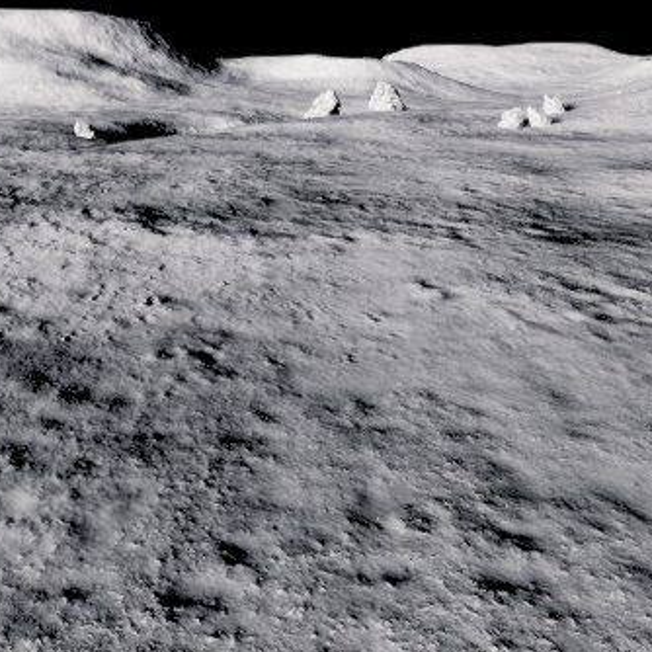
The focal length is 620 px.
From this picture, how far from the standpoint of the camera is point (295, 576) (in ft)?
26.3

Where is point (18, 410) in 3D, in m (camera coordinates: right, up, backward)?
(-6.04, -1.81, -13.32)

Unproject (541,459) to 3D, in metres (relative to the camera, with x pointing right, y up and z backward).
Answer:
(3.80, -2.34, -10.36)

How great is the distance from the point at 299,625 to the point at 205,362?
8.90 meters

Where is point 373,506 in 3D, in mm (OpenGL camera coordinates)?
(758, -2821, -9398)

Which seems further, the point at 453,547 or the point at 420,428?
the point at 420,428

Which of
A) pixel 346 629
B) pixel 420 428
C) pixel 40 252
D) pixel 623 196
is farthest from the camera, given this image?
pixel 623 196

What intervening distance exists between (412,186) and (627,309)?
25615 millimetres

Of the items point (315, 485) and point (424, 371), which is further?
point (424, 371)

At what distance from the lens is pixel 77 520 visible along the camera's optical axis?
962 cm

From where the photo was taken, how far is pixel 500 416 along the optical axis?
11953mm

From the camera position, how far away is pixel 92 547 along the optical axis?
8.96 metres

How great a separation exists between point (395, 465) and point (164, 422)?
474 cm

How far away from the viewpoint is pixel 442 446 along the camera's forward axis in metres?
11.0

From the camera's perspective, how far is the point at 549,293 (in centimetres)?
1950

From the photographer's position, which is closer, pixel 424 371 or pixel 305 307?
pixel 424 371

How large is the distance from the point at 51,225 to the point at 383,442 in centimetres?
2492

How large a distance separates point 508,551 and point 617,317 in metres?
11.3

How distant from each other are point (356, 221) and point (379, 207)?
392cm

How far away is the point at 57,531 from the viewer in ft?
30.7

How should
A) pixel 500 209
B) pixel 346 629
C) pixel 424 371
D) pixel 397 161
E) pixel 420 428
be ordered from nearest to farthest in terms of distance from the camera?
pixel 346 629 → pixel 420 428 → pixel 424 371 → pixel 500 209 → pixel 397 161

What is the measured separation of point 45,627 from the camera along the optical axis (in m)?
7.54

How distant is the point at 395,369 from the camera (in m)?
14.4
